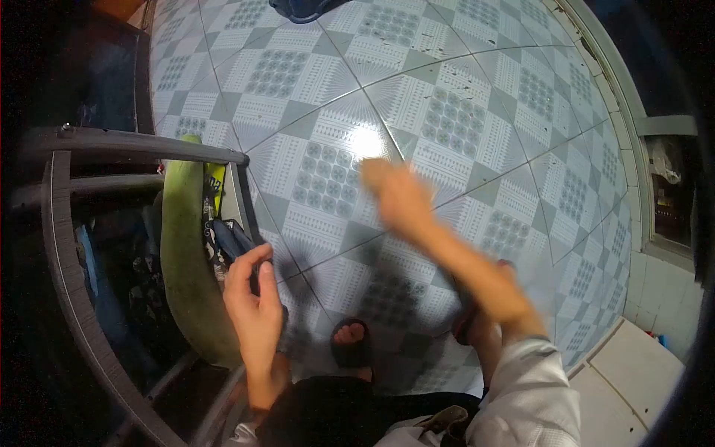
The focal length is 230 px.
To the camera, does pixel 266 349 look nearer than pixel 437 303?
Yes

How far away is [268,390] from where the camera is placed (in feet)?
0.81

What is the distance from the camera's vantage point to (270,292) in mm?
238

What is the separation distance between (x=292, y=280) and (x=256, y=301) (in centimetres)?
29.3

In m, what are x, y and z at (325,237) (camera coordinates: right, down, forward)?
(-0.077, 0.017, 0.493)

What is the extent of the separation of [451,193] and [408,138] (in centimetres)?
14.7

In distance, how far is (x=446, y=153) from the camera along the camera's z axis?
450mm

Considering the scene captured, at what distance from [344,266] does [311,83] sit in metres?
0.42

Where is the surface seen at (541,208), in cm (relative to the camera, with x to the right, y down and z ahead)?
(47.3, -5.6, 46.5)

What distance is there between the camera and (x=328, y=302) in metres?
0.52

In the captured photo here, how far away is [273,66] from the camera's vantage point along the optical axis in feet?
1.40

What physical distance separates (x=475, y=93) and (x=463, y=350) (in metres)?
0.67

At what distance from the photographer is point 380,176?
0.35m

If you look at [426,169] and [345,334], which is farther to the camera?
[345,334]

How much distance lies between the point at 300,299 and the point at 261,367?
0.974 feet

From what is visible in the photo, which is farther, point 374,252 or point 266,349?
point 374,252

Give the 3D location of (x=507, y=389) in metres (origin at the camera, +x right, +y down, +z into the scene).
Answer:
(0.155, 0.168, 0.161)

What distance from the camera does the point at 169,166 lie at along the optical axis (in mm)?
297

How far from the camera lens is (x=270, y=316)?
0.735ft

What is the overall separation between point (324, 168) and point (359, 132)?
0.11 m

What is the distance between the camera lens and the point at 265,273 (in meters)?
0.25
